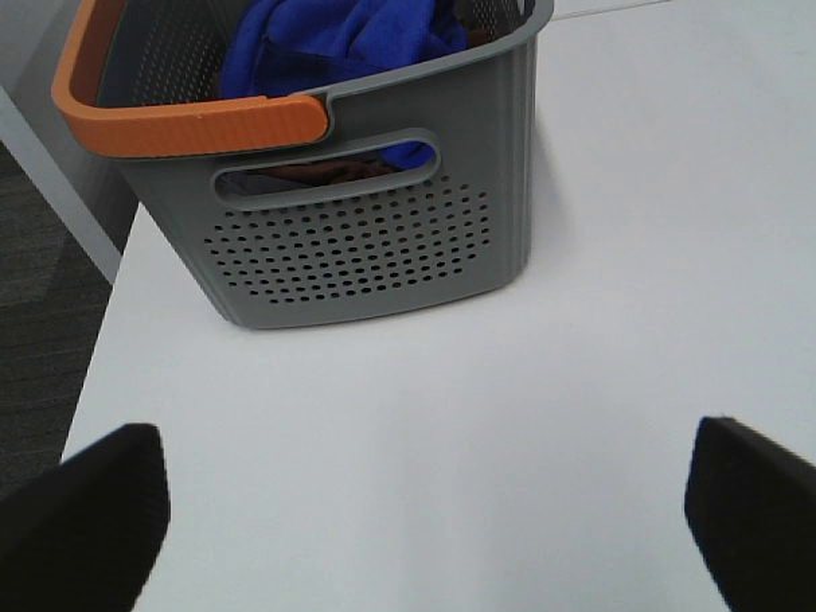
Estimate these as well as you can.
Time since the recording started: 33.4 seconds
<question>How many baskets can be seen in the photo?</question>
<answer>There is one basket.</answer>
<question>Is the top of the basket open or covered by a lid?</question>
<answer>Open</answer>
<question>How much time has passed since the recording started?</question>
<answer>33.4 seconds</answer>
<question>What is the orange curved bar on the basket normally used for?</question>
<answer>Carrying the basket</answer>
<question>Lateral offset, tool tip to the grey basket near 364,257?</question>
<answer>Compared with the fingertips, the grey basket near 364,257 sits off to the side by 35 mm left.</answer>
